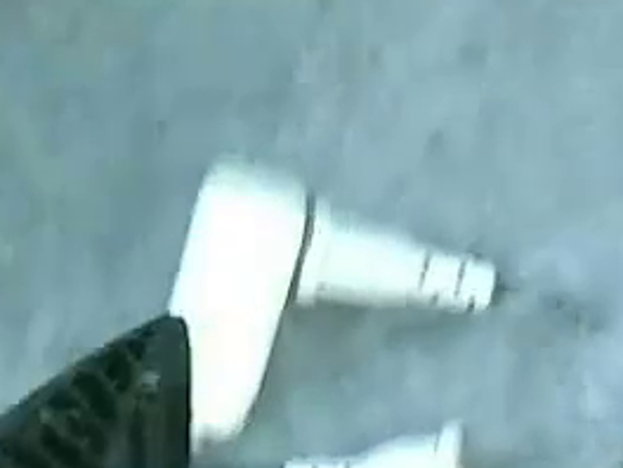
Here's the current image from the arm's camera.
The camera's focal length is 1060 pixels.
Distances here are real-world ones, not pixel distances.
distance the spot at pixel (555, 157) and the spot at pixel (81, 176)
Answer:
4.0 inches
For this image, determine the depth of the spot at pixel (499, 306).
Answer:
8.9 inches
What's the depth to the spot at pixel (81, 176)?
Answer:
9.1 inches
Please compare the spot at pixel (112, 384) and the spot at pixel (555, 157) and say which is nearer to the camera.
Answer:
the spot at pixel (112, 384)
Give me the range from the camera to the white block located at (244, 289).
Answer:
8.7 inches
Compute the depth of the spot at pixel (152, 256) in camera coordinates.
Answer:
9.2 inches
